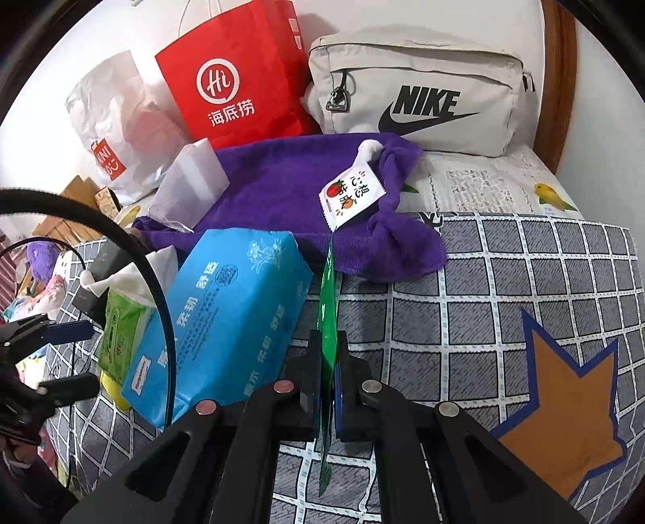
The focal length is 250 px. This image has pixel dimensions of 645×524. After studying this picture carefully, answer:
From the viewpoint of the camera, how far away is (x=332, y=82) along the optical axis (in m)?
0.27

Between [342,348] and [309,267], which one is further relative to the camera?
[309,267]

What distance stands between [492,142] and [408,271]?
0.27 m

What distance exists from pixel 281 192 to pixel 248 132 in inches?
6.73

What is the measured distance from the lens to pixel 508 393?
0.12 m

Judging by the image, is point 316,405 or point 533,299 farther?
point 533,299

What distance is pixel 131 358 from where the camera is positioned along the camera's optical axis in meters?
0.13

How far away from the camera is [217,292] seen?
0.14 meters

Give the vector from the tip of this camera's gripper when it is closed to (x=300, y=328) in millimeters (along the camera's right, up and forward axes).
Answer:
(-23, -5, 54)

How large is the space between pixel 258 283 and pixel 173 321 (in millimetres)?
64

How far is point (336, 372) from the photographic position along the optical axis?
3.39 inches

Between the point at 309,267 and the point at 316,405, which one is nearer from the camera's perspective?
the point at 316,405

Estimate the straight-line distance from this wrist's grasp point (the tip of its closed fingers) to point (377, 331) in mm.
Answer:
51

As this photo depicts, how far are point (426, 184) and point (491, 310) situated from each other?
16.9cm

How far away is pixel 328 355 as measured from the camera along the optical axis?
0.327 feet

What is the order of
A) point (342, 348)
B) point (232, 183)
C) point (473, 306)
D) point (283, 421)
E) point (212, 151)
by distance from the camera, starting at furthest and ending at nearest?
point (232, 183) → point (212, 151) → point (473, 306) → point (342, 348) → point (283, 421)

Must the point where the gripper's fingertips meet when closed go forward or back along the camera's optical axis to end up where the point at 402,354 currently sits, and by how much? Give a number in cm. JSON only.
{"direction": "forward", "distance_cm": 2.5}

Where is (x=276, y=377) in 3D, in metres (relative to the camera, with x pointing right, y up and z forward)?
(-0.036, -0.071, 0.157)

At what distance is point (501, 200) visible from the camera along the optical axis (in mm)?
225

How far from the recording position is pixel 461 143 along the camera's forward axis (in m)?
0.28

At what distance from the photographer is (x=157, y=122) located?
1.076 ft

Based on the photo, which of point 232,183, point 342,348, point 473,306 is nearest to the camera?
point 342,348

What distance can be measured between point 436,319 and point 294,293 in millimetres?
105

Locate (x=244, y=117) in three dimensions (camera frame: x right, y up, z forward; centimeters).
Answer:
(-13.8, 25.8, 33.3)

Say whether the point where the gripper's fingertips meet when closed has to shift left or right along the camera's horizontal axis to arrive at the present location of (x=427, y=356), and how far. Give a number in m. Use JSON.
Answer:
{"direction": "right", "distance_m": 0.065}

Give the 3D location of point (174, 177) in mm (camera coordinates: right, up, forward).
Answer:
(-200, 124, 258)

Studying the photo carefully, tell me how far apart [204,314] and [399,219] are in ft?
0.49
